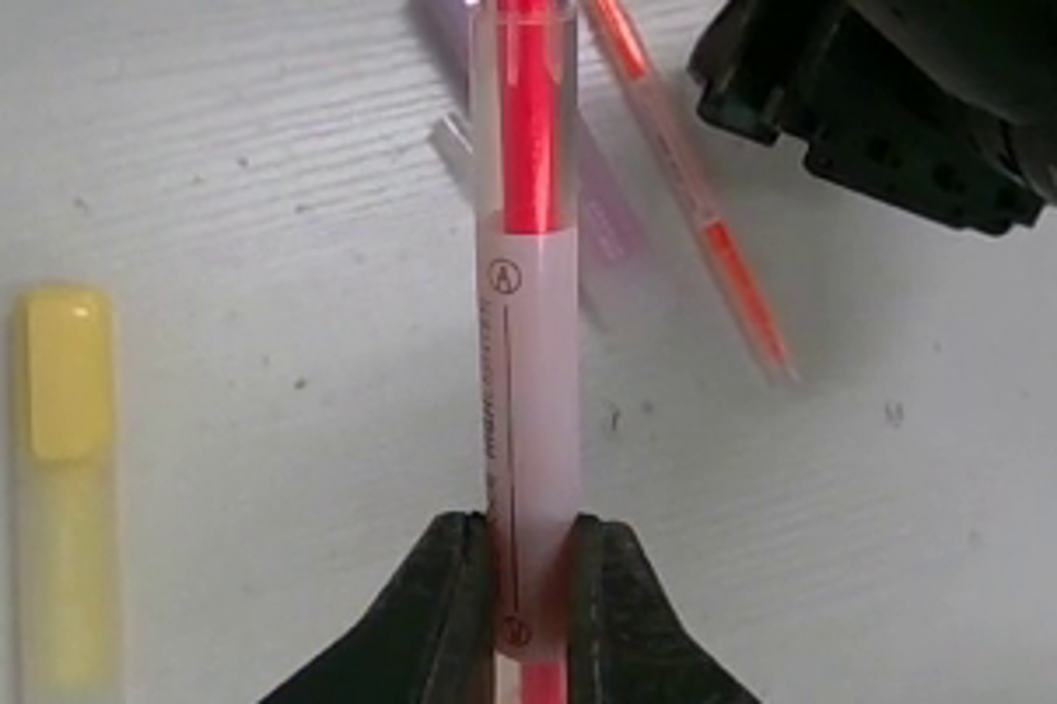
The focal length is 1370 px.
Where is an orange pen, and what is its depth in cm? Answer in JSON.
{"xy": [645, 92], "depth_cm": 40.7}
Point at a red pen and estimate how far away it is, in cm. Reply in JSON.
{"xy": [523, 50], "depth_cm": 12.4}
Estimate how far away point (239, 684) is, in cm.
35.2
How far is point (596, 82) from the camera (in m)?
0.406
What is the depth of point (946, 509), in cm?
41.8
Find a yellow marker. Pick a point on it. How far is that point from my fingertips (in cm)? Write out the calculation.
Where the fingertips would meet: pixel (543, 544), depth ~ 14.9 cm
Yellow marker: pixel (64, 323), depth ~ 33.9 cm
Forward = object depth - fingertip depth = 33.9 - 14.9 = 19.0 cm
Right of the fingertips ~ -12.7 cm
Down from the fingertips ~ -3.4 cm
Straight-line distance = sqrt(forward**2 + right**2 + down**2) = sqrt(19.0**2 + (-12.7)**2 + (-3.4)**2) = 23.1 cm
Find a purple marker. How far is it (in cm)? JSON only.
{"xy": [624, 278], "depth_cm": 39.3}
